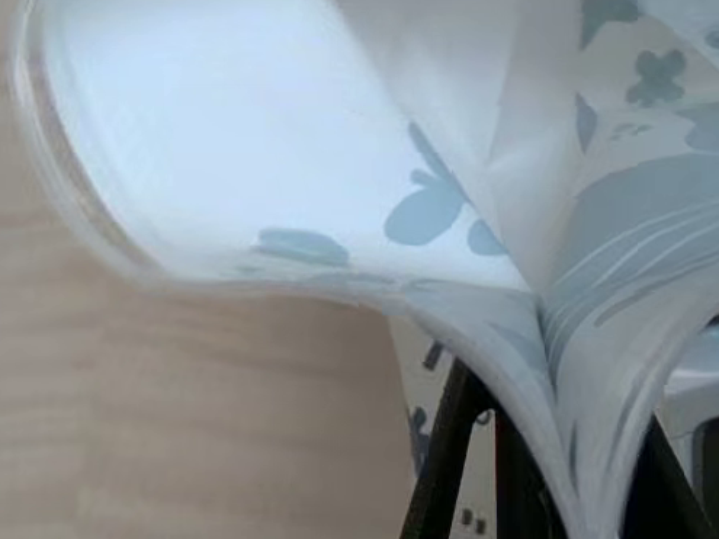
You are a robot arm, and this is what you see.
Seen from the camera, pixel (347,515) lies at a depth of 19.8cm.
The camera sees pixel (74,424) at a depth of 21.0cm.
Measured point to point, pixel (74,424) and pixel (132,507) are 2.3cm apart.
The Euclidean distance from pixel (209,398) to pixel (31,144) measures 8.3cm.
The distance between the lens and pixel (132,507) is 20.1cm.
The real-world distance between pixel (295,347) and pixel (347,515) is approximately 4.0cm.
